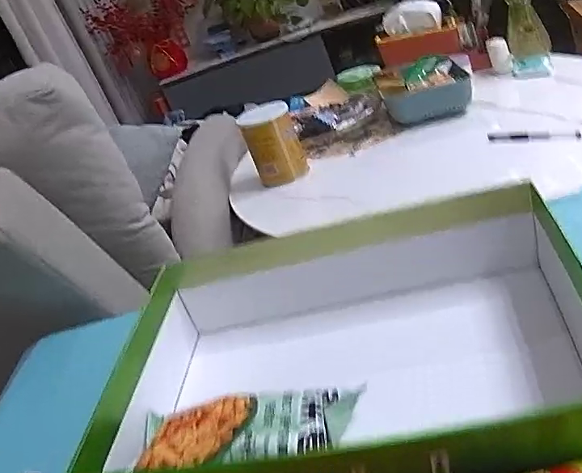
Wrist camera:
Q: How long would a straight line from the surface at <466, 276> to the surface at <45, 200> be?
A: approx. 383mm
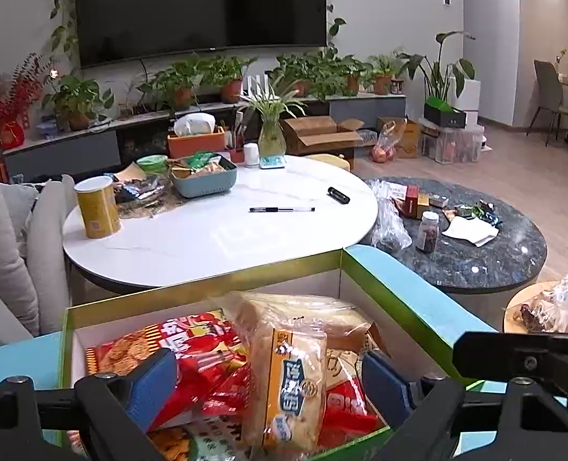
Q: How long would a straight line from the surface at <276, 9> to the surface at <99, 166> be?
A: approx. 1451mm
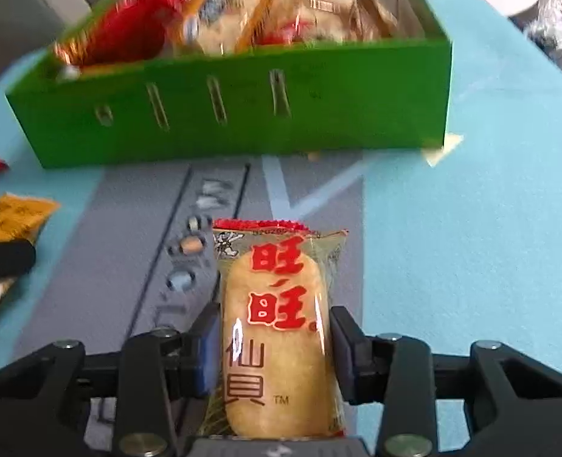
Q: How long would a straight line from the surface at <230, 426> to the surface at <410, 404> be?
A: approx. 65mm
